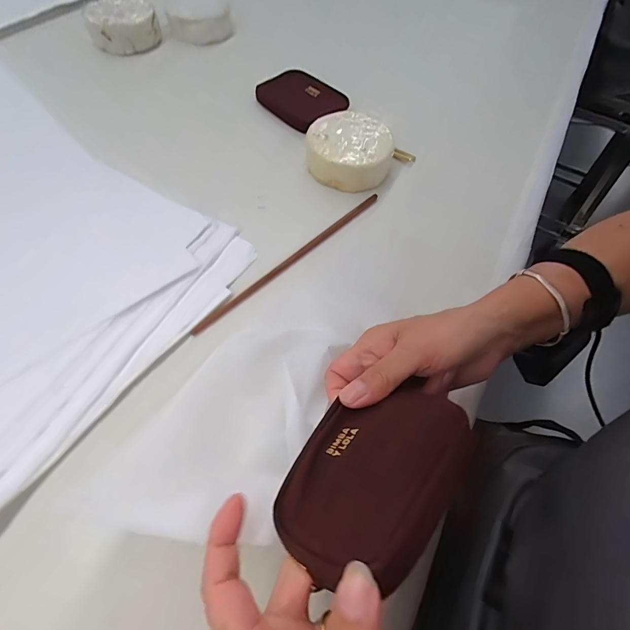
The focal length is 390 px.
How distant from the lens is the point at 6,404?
0.286 meters

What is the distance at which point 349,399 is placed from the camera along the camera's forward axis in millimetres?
247

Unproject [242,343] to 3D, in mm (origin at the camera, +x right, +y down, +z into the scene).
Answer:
(-56, 22, 307)

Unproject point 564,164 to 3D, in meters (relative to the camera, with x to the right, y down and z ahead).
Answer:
(1.011, -0.612, 1.595)

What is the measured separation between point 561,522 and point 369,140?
0.384 meters

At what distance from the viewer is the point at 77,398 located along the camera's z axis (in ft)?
0.967

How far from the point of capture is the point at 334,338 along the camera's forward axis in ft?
1.001

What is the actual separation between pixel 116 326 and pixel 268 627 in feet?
0.796

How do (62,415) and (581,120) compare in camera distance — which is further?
(581,120)

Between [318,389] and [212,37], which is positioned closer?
[318,389]

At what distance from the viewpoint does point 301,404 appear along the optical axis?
258 millimetres

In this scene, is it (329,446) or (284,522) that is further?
(329,446)

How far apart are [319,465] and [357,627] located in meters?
0.079

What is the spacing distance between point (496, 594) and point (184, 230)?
394mm

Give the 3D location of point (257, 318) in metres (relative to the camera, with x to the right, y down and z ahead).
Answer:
(-0.048, 0.003, 0.330)

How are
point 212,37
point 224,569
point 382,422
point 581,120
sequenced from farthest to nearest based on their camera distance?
point 581,120, point 212,37, point 382,422, point 224,569

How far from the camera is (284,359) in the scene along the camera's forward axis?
0.284 m

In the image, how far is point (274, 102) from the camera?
1.646ft

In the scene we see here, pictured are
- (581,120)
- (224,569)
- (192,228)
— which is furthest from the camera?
(581,120)

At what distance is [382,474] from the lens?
0.201 meters

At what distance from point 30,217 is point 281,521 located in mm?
395

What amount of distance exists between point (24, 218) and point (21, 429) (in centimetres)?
23.6

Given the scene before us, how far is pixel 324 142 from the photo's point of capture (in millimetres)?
428
